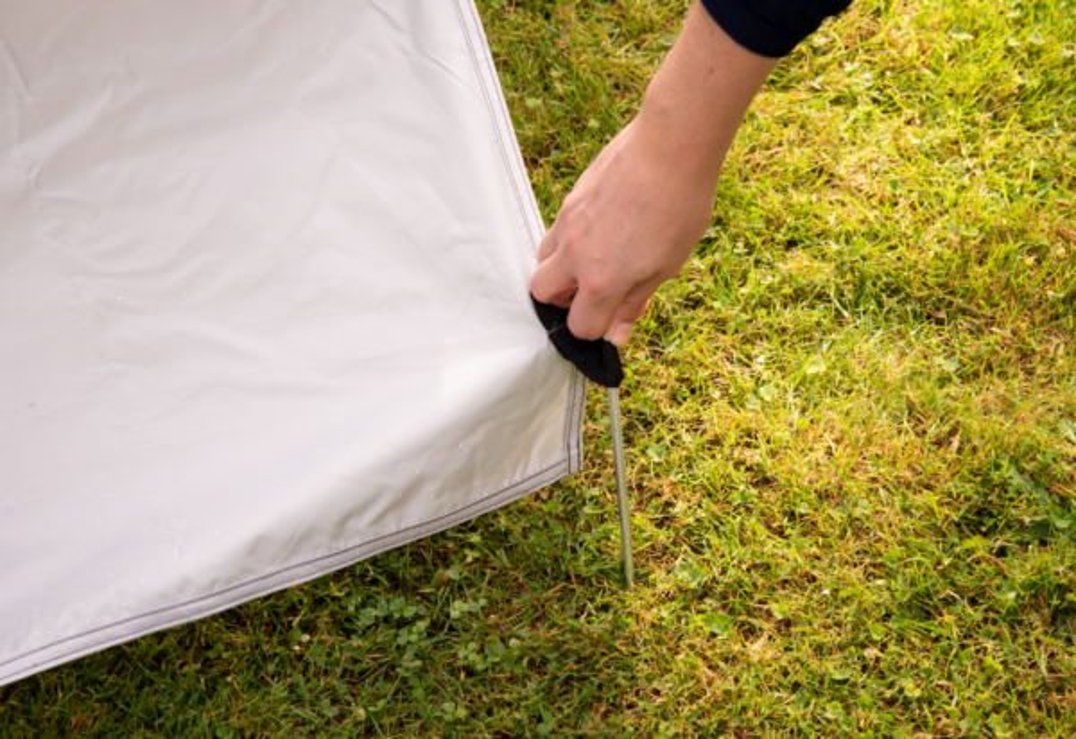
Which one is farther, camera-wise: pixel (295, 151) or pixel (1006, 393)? pixel (1006, 393)
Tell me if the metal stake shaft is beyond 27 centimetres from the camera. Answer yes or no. yes
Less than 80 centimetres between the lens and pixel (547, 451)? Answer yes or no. yes
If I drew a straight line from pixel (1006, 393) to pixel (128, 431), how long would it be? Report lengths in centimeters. approx. 60 centimetres
